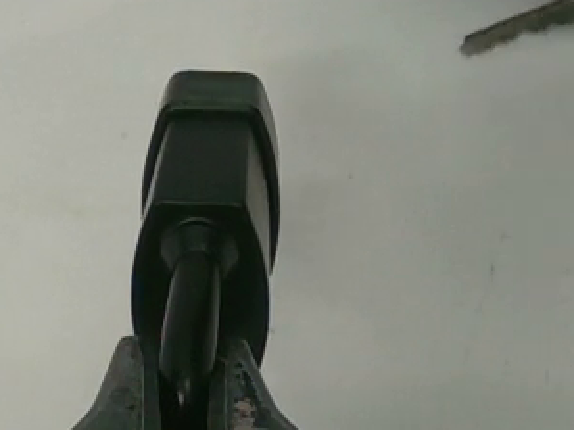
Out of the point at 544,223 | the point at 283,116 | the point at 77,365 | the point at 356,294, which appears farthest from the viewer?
the point at 77,365

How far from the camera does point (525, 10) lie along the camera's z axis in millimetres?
212

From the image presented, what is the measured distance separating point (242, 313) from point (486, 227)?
8.9 centimetres

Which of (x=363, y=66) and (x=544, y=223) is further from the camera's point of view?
(x=363, y=66)

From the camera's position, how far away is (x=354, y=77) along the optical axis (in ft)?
0.773

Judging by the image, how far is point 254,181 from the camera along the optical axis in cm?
15.3

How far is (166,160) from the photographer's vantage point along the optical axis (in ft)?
0.497

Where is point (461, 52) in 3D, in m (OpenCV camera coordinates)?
(0.044, -0.041, 0.219)

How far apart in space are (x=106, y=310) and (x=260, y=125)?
136 mm

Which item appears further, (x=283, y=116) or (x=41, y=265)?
(x=41, y=265)

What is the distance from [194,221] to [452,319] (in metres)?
0.093

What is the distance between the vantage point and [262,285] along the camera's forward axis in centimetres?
14.4

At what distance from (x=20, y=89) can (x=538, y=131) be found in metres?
0.199

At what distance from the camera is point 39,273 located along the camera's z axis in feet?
0.969

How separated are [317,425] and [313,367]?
0.051 ft

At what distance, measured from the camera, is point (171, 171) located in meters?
0.148

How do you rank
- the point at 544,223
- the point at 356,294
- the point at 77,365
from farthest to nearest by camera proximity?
the point at 77,365, the point at 356,294, the point at 544,223

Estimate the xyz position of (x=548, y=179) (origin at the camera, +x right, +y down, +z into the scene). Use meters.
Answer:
(0.061, -0.008, 0.203)

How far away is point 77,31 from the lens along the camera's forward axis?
0.991ft

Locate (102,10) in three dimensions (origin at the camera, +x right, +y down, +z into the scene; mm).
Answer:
(-67, -73, 296)

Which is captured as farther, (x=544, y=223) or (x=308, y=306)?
(x=308, y=306)

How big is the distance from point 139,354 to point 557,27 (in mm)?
135

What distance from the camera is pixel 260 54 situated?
0.254 m
